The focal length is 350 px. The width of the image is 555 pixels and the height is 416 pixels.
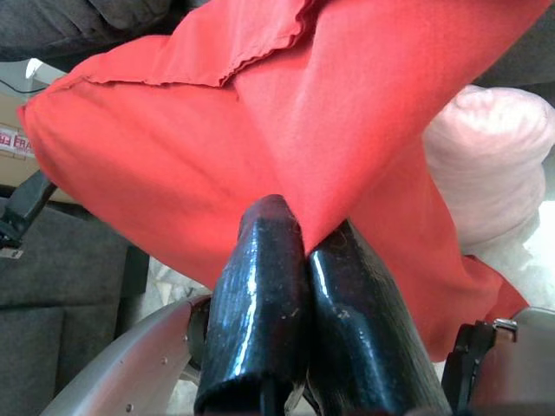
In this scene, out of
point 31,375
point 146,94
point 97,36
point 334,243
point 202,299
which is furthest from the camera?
point 31,375

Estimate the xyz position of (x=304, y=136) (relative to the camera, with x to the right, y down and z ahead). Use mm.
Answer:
(6, -14, 72)

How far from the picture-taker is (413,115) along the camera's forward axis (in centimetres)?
6.6

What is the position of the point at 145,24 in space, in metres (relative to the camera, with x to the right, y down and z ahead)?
(-0.111, -0.150, 0.293)

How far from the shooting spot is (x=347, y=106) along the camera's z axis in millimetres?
68

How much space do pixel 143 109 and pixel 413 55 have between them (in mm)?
141

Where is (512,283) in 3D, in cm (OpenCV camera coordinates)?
(34.1, 11.8, 50.4)

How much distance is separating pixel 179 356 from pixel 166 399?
40mm

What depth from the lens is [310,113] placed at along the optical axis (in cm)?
7.3

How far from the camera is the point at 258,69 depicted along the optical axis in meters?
0.109

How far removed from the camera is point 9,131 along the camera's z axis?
946 mm

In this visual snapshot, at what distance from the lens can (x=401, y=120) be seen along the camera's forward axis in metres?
0.066

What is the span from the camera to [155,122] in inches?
6.44

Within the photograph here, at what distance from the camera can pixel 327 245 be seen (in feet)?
0.206

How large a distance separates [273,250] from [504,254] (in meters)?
0.570

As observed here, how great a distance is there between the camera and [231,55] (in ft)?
0.422

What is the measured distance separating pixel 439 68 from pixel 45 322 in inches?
43.23

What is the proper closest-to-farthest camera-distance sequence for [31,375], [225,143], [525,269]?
[225,143] → [525,269] → [31,375]

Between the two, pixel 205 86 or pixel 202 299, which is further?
pixel 202 299

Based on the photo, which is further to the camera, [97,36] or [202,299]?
[202,299]

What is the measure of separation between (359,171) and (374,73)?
0.019 m

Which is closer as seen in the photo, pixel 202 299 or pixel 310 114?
pixel 310 114
